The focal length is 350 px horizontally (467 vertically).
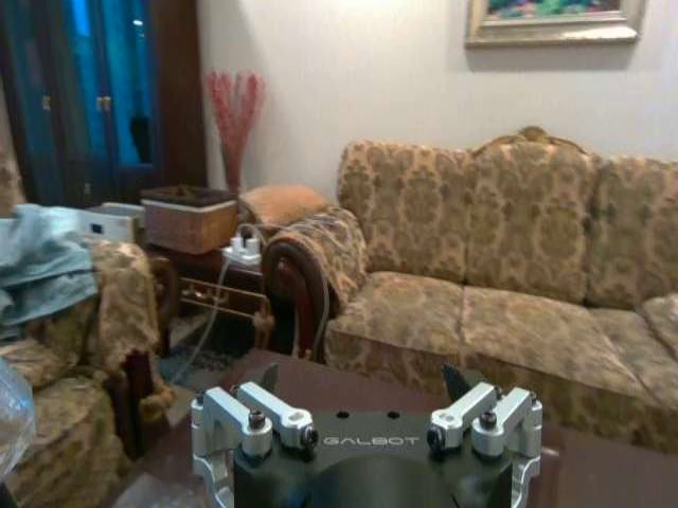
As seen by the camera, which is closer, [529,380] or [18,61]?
[529,380]

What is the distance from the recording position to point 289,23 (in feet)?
7.127

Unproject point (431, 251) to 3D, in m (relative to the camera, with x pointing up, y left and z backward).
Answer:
(0.030, -0.459, -1.787)

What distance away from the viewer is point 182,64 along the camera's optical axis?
2256mm

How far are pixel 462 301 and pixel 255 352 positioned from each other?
3.204 ft

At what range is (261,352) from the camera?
3.428 feet

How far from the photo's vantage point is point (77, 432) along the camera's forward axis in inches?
35.02

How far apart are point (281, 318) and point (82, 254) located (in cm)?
77.1

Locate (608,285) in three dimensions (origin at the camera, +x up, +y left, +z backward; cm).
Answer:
(-9.0, -120.1, -154.7)

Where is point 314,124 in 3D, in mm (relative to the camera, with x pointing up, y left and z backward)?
(658, 190, -2238)

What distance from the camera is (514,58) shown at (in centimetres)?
182.7

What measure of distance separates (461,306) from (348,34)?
4.562ft

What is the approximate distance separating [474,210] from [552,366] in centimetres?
75.4

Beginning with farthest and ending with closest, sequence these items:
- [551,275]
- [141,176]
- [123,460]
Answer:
[141,176]
[551,275]
[123,460]

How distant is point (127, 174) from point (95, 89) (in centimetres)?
44.5

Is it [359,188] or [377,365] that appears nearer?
[377,365]

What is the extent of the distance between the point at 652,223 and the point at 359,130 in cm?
148.8

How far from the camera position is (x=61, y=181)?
2544mm

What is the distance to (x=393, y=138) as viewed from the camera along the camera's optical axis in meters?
2.090

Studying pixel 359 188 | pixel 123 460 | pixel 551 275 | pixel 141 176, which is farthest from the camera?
pixel 141 176

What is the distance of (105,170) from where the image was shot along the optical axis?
7.804 ft

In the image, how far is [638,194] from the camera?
1.503 m

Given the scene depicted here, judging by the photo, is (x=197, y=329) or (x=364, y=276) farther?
(x=197, y=329)
